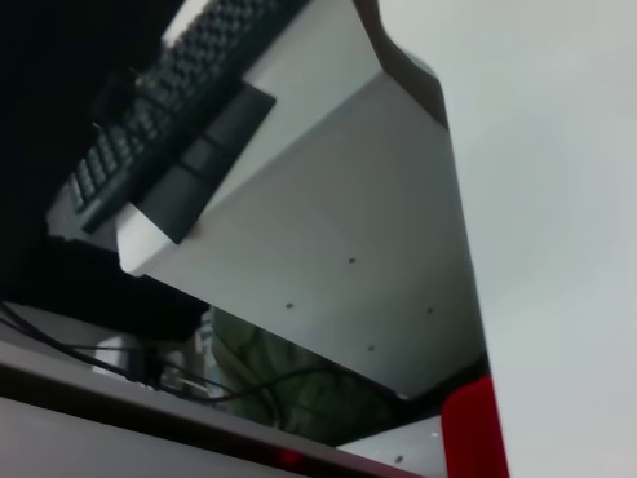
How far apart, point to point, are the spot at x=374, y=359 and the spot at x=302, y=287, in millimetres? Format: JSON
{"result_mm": 203}
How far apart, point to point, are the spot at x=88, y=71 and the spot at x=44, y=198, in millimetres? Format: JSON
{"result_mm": 139}
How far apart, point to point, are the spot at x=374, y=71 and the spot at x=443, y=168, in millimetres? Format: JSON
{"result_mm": 146}
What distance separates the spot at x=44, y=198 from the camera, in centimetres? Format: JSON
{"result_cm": 79.9}
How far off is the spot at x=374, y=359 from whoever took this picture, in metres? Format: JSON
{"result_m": 1.033}
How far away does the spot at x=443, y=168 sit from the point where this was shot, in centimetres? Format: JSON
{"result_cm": 79.9}
